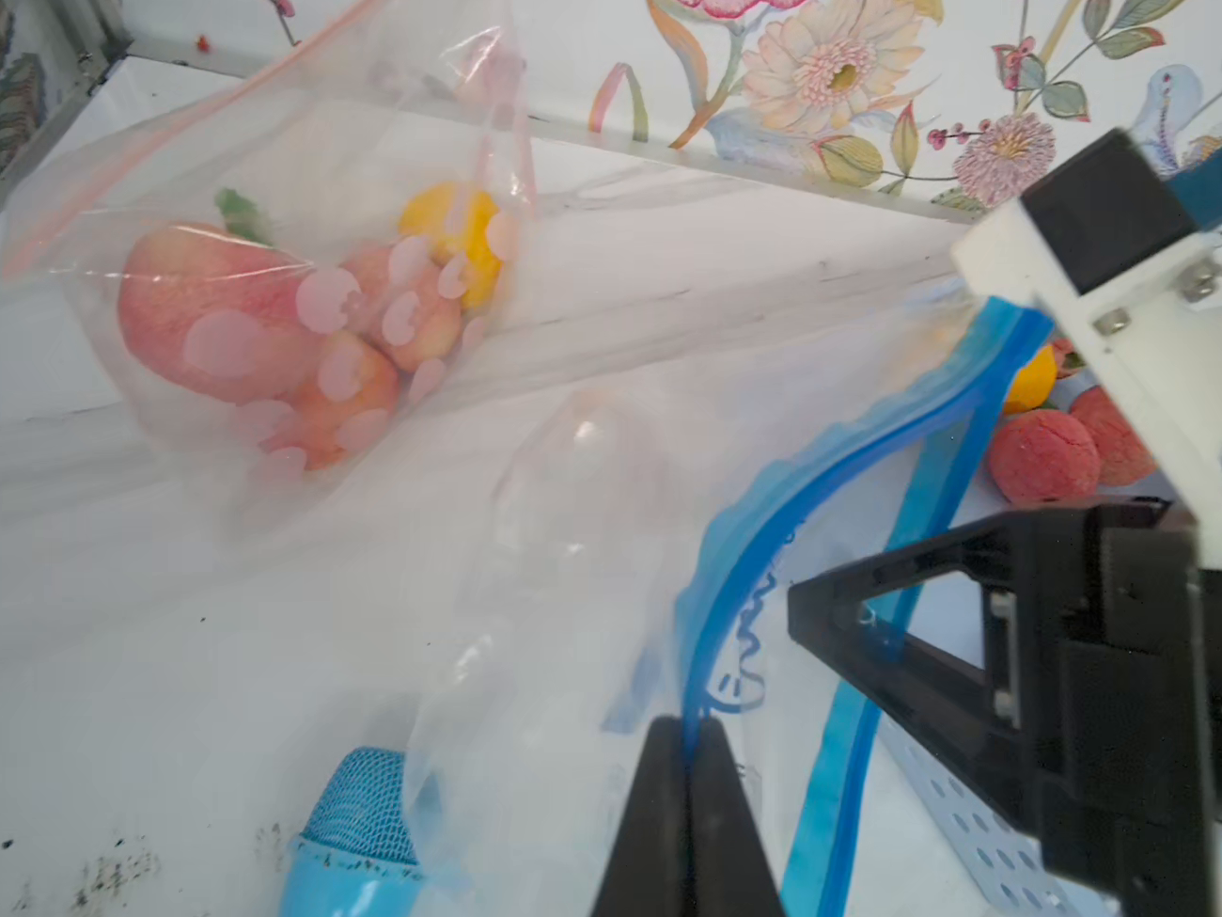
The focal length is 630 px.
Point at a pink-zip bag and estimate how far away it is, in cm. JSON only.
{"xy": [276, 243], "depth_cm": 23.7}
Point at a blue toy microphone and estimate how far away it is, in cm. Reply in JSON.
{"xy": [358, 881], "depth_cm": 20.6}
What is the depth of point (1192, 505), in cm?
12.9
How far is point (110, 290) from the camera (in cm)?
19.9
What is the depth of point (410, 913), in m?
0.218
